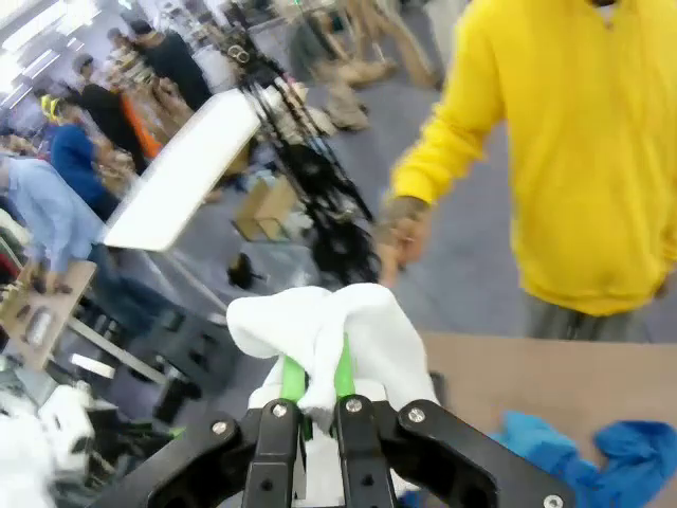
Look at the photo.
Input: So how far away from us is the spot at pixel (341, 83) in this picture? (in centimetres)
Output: about 284.0 centimetres
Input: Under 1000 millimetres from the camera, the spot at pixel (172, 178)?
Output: no
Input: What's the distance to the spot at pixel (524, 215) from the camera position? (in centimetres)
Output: about 69.3 centimetres
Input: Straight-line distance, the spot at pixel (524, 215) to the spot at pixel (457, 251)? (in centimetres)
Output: about 126.6 centimetres
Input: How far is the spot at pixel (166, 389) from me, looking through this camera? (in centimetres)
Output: about 204.1 centimetres
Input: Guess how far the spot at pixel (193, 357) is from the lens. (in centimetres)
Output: about 217.7 centimetres
